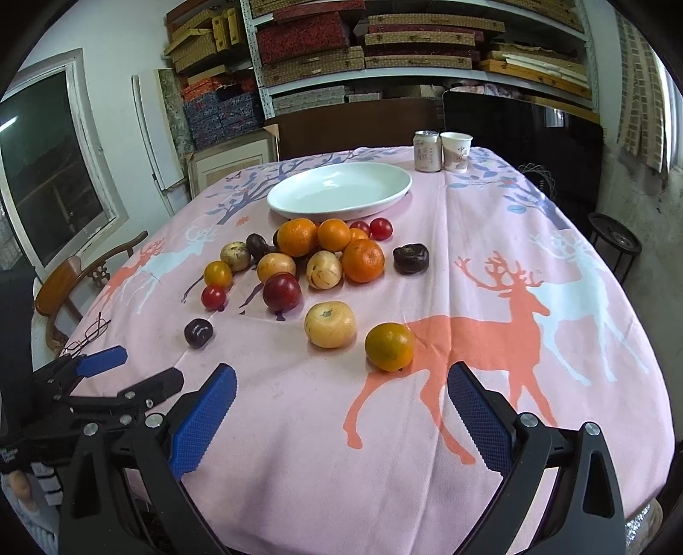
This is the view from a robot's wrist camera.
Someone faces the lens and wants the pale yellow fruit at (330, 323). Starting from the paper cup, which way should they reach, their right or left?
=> Right
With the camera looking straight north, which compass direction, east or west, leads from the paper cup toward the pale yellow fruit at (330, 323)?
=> West
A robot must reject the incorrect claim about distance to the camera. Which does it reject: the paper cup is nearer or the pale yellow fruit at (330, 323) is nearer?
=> The paper cup is nearer
